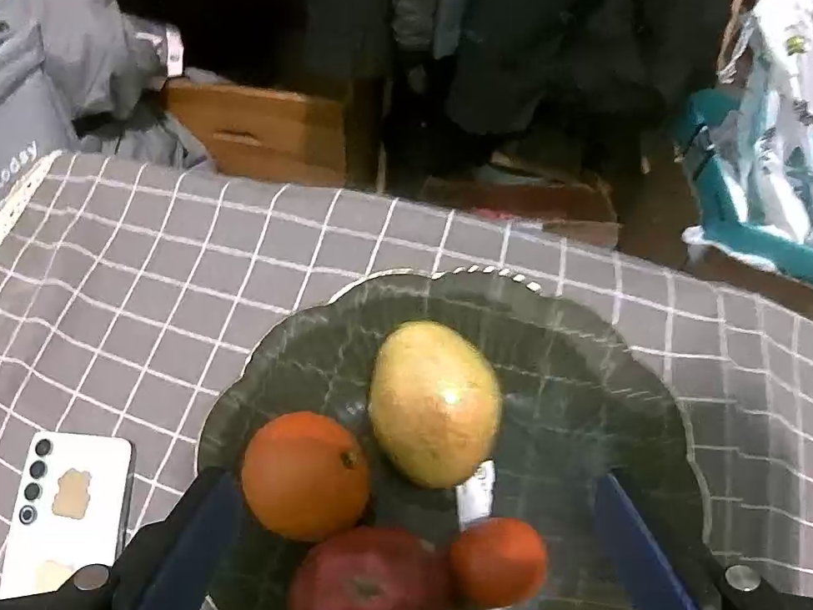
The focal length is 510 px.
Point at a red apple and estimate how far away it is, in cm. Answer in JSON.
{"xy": [369, 595], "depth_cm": 18.0}
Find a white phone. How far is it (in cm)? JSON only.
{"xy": [68, 520], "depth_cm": 21.9}
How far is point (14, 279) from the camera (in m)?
0.297
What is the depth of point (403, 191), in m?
0.824
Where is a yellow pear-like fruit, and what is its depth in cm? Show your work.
Location: (434, 400)
Edges: (421, 485), (447, 327)
Apparent span = √((447 - 421)² + (485 - 327)²) = 160 px
Real span ≈ 7.6 cm
Distance = focal length × real span / apparent span = 510 × 7.6 / 160 = 24.2 cm
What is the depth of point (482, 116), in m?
0.493
